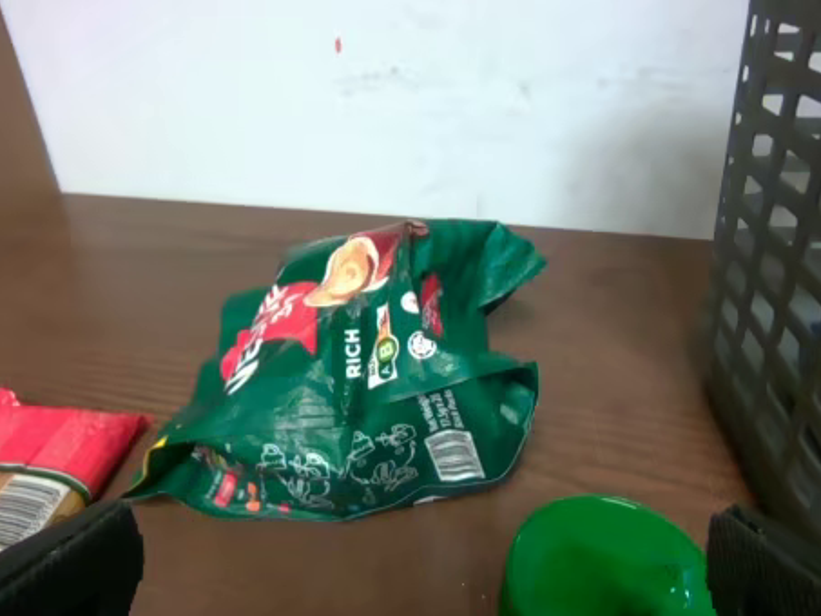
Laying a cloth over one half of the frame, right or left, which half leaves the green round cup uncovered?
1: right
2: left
2
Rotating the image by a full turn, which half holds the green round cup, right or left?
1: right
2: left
1
